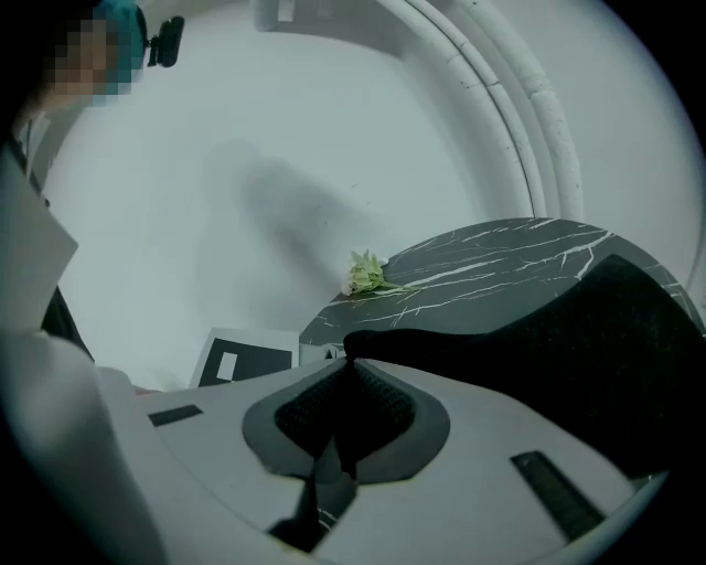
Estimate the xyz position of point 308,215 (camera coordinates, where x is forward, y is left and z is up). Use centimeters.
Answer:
(51.4, 14.6, 20.7)

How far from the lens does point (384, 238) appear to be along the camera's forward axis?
1.949 feet

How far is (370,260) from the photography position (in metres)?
0.561

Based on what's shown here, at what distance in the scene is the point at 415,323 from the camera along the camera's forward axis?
0.279 meters

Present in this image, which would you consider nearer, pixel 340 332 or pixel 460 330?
pixel 460 330

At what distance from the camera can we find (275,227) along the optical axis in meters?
0.490

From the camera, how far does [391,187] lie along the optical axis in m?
0.569

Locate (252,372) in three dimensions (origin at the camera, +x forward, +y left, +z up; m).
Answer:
(0.079, 0.057, -0.052)

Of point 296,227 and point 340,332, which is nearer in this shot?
point 340,332

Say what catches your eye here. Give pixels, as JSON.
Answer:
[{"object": "black cloth", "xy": [551, 353]}]

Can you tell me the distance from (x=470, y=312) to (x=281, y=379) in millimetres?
265

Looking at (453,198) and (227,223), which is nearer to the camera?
(227,223)

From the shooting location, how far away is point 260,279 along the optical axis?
0.500 meters

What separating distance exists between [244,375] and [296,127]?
683 mm

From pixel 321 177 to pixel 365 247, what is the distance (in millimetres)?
284

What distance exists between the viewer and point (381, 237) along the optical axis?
0.591 meters

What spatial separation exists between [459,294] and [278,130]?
2.287ft

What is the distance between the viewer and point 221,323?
0.474 metres
